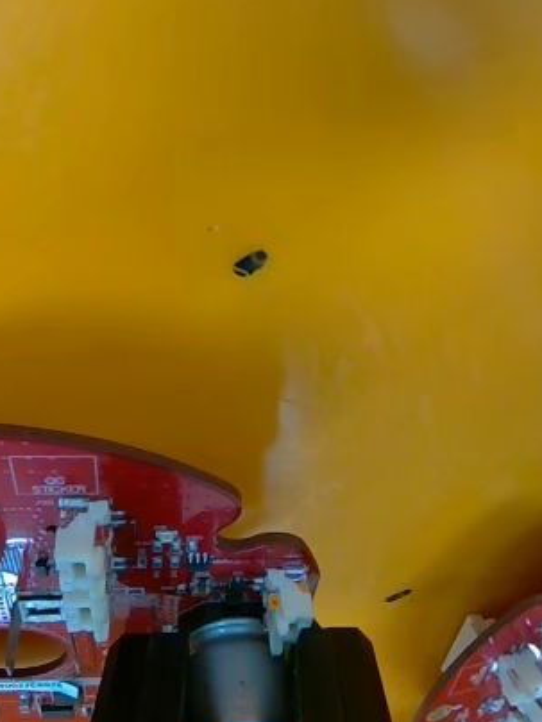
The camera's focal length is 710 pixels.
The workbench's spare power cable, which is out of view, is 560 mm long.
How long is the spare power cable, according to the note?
The spare power cable is 560 mm long.
From where this photo was taken, how far away is the point at (269, 345)? Round it.
11 centimeters
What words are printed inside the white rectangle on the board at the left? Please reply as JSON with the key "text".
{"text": "QC STICKER"}
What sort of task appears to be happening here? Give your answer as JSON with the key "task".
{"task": "handling or assembling electronic parts"}
depth of the point at (233, 140)
Round it.
9 centimeters
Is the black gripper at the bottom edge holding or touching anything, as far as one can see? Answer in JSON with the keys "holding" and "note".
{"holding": "unclear", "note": "a silvery cylindrical part sits between the black pieces at the bottom edge, but it isn't clear whether it is being gripped"}
